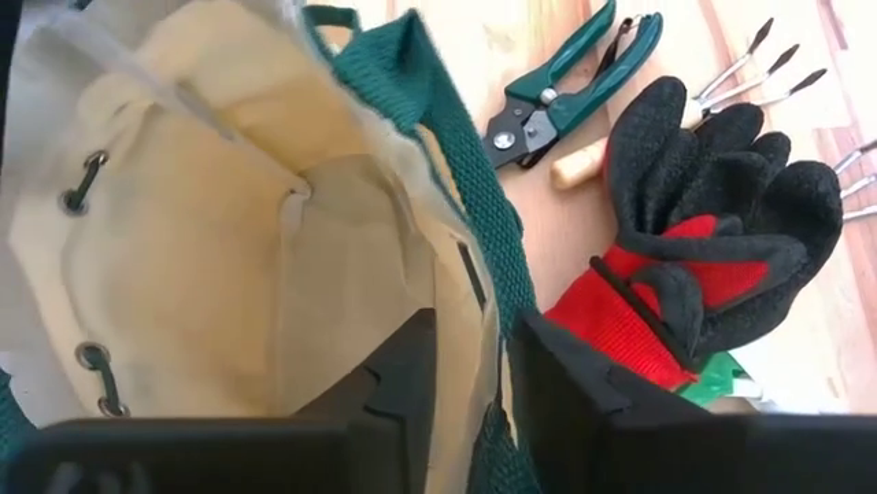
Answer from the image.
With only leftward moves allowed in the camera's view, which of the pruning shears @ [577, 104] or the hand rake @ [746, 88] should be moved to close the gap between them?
the hand rake
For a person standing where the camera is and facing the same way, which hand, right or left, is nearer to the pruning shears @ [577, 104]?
right
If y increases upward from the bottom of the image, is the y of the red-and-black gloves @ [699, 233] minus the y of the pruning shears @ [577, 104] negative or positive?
negative
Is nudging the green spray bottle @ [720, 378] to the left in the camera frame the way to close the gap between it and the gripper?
yes
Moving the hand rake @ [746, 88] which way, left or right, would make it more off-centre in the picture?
right
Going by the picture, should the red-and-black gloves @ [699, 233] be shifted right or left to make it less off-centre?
left
